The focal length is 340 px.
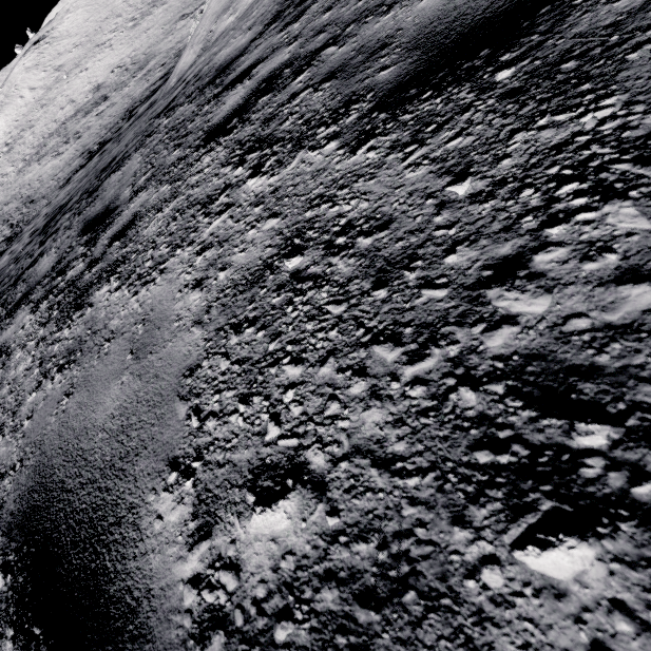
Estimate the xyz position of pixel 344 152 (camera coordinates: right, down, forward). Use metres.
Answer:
(0.08, -0.76, 1.48)

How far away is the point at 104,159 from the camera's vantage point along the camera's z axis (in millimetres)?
8954

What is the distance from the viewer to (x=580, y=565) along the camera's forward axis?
482 mm

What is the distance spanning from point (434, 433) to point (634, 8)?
1340 mm

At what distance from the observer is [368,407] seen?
2.65 ft

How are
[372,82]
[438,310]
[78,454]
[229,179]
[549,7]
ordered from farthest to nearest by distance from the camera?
[229,179], [372,82], [78,454], [549,7], [438,310]

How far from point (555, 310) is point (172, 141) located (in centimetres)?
437

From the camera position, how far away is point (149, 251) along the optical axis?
2383 mm

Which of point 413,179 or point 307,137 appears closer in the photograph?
point 413,179

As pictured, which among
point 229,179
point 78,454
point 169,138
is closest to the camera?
point 78,454

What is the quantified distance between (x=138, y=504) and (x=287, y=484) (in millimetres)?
616

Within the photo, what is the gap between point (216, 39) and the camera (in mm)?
6668

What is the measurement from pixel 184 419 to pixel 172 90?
833 cm

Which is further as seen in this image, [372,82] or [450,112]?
[372,82]

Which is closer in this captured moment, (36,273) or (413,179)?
(413,179)

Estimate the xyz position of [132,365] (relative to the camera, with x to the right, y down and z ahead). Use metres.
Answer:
(-0.95, 0.20, 1.65)

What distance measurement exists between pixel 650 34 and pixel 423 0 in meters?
1.44

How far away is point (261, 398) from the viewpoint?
40.5 inches

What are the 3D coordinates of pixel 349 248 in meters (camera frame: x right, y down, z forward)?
(0.08, -0.26, 1.15)

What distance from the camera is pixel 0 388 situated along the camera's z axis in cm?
289

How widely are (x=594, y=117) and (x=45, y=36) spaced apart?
287 ft

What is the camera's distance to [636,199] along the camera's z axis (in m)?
0.70

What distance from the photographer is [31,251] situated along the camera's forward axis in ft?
25.3
